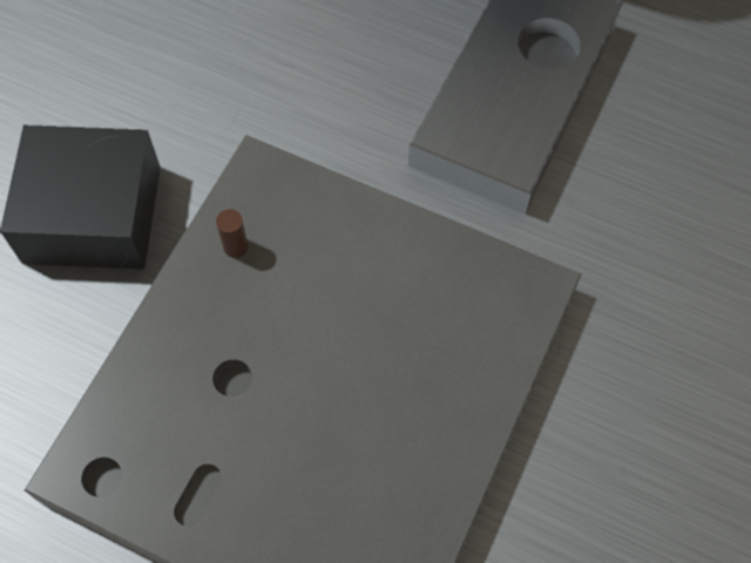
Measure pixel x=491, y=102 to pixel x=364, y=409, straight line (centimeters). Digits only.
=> 9.8
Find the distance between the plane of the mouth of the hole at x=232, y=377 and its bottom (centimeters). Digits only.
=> 0.6
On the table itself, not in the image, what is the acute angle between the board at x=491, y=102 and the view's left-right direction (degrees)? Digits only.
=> 64
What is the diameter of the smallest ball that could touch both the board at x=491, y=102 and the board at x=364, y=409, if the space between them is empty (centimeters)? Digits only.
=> 1.6
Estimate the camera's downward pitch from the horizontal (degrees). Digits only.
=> 65
